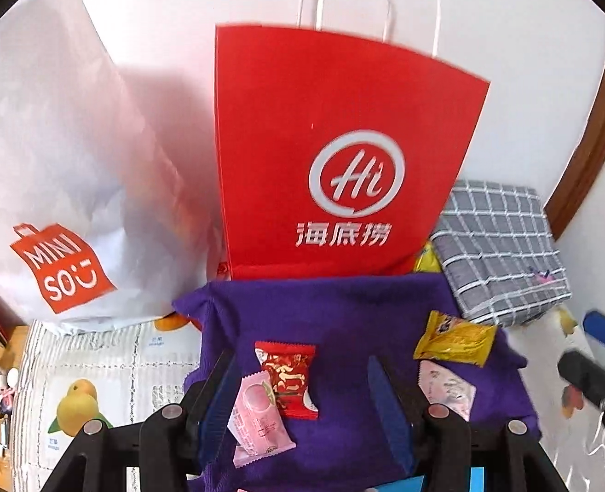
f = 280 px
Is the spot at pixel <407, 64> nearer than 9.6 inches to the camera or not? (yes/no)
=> yes
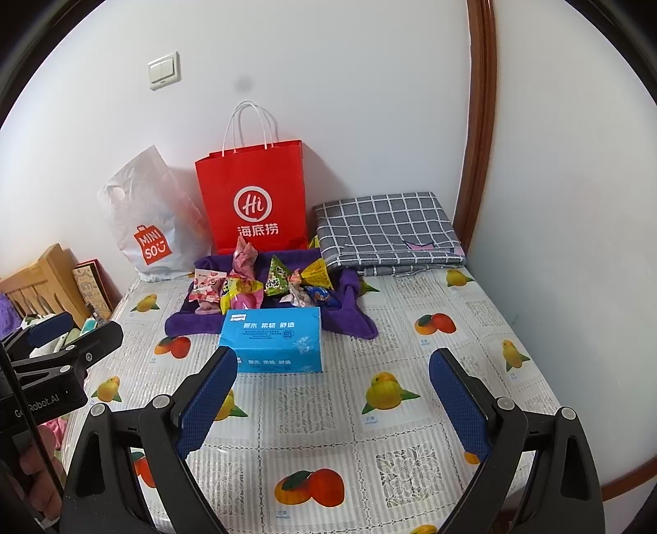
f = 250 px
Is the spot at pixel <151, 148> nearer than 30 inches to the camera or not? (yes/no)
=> yes
